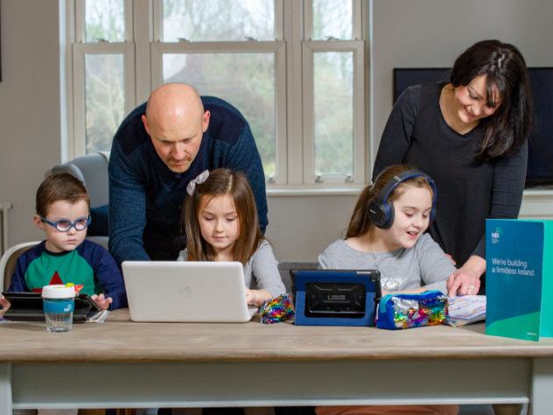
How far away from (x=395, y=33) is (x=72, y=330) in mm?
4214

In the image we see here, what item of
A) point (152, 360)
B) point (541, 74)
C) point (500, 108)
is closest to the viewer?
point (152, 360)

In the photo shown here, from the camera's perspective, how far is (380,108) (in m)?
5.85

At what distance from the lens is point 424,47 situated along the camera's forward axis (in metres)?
5.85

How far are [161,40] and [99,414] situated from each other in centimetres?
396

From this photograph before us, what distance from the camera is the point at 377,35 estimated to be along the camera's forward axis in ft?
19.3

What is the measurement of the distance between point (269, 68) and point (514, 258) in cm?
448

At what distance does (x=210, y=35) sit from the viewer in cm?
624

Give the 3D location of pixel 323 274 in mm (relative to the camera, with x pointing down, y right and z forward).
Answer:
(149, 104, 2068)

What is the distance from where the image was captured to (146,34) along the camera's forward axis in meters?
6.18

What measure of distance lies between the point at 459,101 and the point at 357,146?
3.71m

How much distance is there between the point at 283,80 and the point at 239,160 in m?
3.60

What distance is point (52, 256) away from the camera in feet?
8.38

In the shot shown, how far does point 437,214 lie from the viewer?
2.73 metres

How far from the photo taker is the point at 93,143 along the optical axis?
6.32 meters

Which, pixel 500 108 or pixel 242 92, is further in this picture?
pixel 242 92

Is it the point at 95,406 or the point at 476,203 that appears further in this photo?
the point at 476,203

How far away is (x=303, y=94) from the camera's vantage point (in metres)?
6.19

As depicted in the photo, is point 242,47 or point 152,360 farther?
point 242,47

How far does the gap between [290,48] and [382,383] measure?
14.9 ft

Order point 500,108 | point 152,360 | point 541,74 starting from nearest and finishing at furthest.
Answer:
point 152,360, point 500,108, point 541,74

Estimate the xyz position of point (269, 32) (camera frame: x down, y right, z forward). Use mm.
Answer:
(-1165, -44, 6223)

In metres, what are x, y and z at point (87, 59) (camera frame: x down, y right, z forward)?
(-1.00, -1.27, 6.27)
